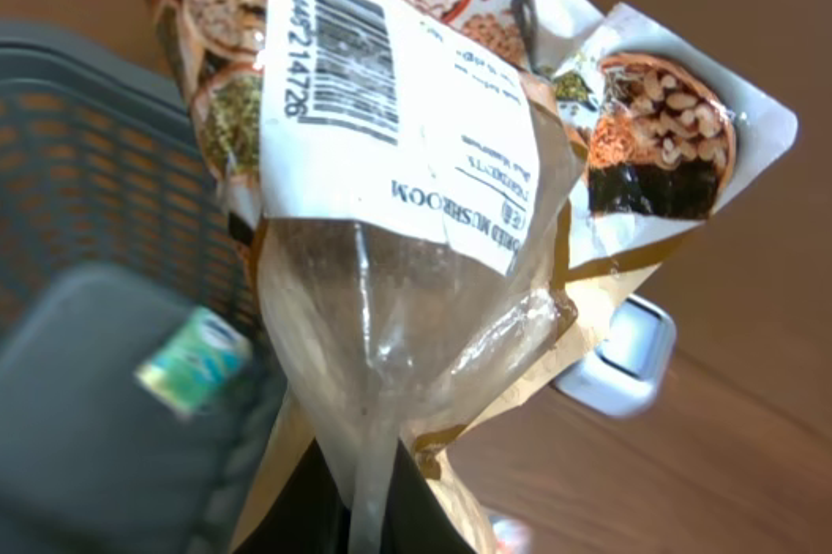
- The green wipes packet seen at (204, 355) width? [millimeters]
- Maybe 74 millimeters.
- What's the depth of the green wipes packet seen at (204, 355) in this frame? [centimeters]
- It's roughly 39.1 centimeters from the lens.
